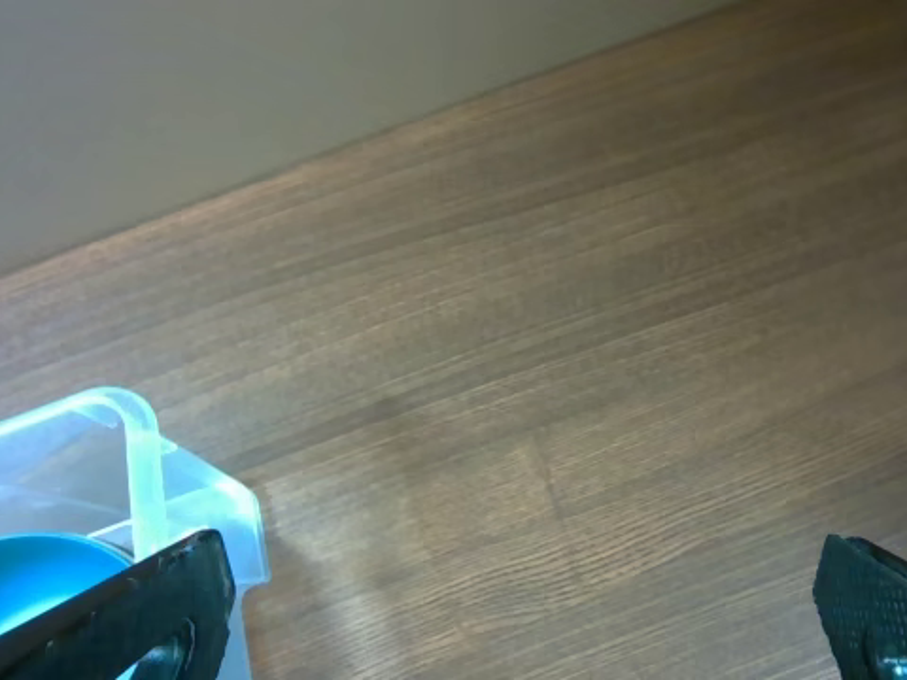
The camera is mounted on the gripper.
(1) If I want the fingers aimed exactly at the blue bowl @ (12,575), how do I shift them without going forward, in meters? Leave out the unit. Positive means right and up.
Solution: [-0.288, -0.184]
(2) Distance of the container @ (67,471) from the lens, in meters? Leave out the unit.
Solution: 0.312
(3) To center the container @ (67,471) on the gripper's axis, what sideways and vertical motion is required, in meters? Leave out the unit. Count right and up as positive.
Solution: [-0.244, -0.121]
